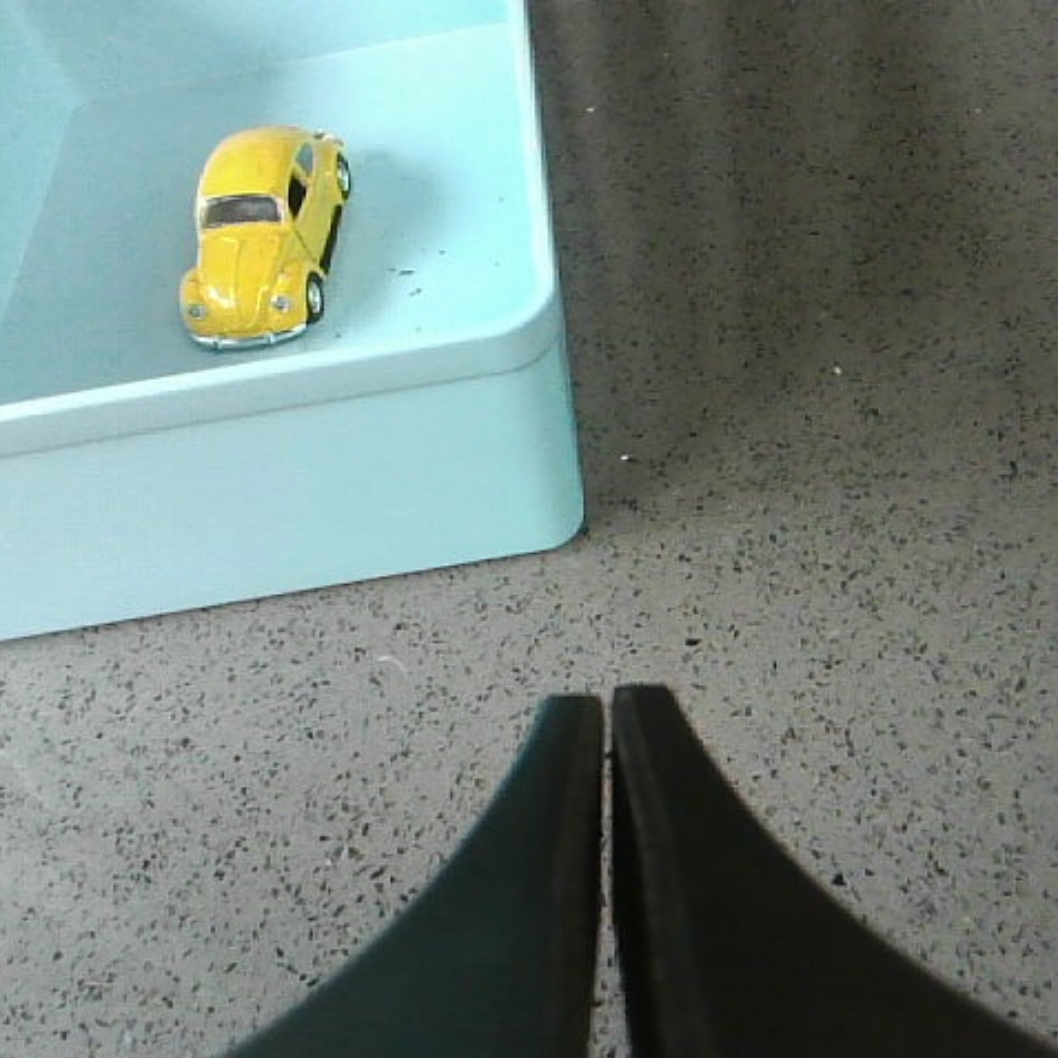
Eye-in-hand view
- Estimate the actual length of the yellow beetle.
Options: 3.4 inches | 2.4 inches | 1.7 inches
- 3.4 inches
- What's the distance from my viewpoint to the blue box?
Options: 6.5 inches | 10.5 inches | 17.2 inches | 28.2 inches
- 10.5 inches
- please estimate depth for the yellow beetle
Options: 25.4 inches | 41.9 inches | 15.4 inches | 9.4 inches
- 15.4 inches
